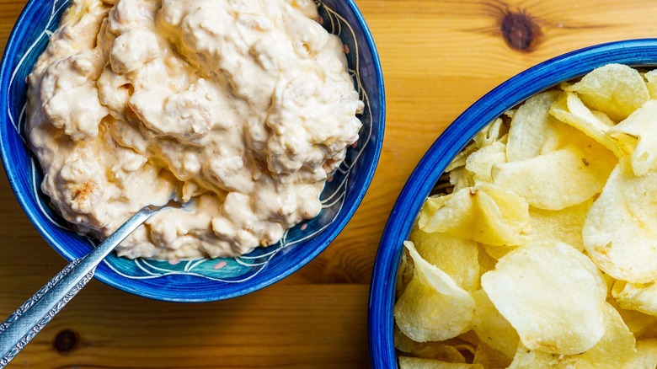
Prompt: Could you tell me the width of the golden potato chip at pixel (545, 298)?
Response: Somewhere near 4.4 centimetres.

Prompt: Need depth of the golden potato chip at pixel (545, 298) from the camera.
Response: That's 42.5 centimetres.

